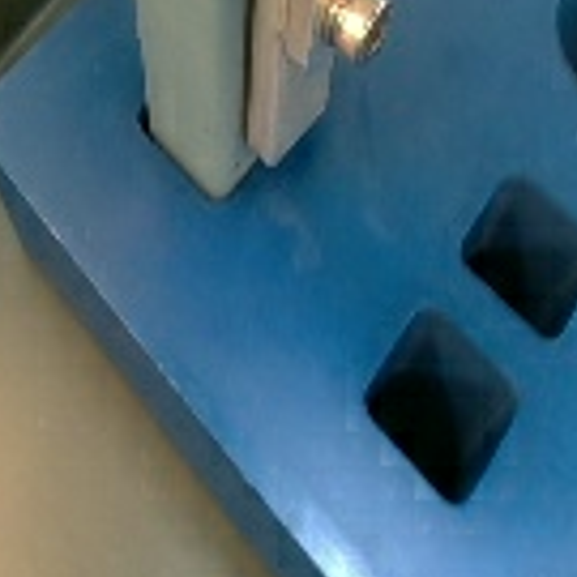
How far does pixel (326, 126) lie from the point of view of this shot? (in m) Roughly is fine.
About 0.15 m.
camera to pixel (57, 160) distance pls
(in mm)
About 144 mm.
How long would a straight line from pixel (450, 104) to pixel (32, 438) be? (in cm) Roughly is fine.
About 12 cm.
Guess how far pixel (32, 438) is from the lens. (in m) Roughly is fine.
About 0.17 m.
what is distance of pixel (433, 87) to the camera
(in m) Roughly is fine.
About 0.16 m.
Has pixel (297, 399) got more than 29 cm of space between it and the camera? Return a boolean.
False
